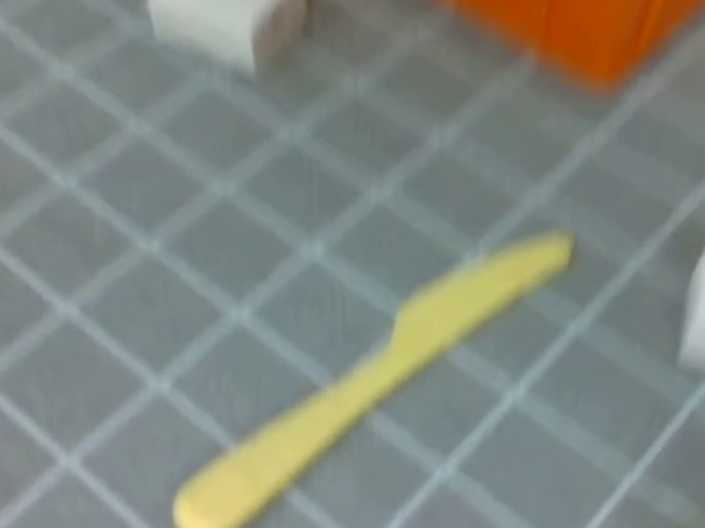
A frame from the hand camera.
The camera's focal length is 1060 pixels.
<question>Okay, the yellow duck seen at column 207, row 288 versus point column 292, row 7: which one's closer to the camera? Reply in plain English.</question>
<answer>I can't spot any yellow duck.</answer>
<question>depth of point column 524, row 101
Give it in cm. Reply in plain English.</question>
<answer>Looks like 45.4 centimeters.</answer>
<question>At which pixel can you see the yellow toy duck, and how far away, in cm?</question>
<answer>I can't find the yellow toy duck in this picture.</answer>
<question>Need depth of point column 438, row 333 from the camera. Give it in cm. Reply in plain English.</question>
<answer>The camera is 38.2 centimeters from point column 438, row 333.</answer>
